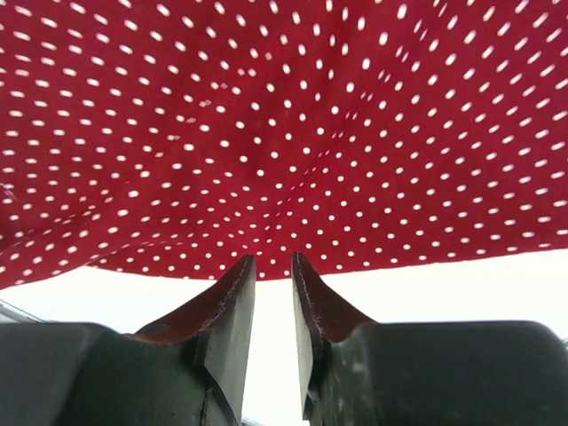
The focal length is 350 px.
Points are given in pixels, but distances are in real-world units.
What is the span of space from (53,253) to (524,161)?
0.271 metres

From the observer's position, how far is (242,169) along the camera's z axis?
0.597 feet

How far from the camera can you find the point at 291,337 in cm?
28.6

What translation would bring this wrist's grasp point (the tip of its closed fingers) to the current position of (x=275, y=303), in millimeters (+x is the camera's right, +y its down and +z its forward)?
(-3, 48, 119)

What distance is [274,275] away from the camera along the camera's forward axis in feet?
0.794

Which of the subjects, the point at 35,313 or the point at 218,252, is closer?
the point at 218,252

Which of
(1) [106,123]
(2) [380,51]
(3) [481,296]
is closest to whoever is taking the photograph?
(2) [380,51]

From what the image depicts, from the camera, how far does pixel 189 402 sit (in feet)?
0.202

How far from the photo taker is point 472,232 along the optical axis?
0.713 feet

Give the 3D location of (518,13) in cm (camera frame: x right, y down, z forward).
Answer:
(10.9, -9.5, 16.3)

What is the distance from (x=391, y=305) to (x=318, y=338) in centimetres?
21.6

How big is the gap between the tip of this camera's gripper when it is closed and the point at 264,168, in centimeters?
5.6

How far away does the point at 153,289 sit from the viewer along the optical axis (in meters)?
0.269

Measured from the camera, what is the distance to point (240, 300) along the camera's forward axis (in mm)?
110

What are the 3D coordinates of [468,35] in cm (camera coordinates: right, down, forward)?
(8.9, -8.8, 17.0)

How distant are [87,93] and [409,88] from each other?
17.6 centimetres

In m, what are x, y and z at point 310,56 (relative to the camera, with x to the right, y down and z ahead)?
(0.012, -0.078, 0.172)

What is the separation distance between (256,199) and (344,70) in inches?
3.17

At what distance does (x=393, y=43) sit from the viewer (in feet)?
0.544

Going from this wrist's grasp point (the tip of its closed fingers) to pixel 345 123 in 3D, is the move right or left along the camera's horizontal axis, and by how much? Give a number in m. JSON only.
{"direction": "right", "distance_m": 0.037}

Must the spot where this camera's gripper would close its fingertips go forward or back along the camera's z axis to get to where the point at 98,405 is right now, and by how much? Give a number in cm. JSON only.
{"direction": "back", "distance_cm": 11.2}

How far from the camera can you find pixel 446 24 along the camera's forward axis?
0.168 m

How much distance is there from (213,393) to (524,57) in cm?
20.2

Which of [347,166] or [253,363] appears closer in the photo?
[347,166]

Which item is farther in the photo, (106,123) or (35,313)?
(35,313)

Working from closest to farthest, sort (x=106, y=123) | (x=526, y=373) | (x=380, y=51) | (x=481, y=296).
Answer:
(x=526, y=373) → (x=380, y=51) → (x=106, y=123) → (x=481, y=296)

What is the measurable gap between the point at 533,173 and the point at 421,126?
70 mm
